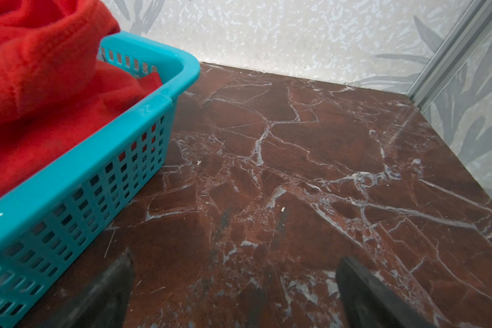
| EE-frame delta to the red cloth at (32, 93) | left 77 mm, then up 68 mm, then forward 20 mm |
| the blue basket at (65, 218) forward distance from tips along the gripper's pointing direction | 33 mm |
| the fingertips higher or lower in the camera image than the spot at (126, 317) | higher |
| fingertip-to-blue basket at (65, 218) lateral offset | left 100 mm |
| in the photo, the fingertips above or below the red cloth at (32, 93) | below |
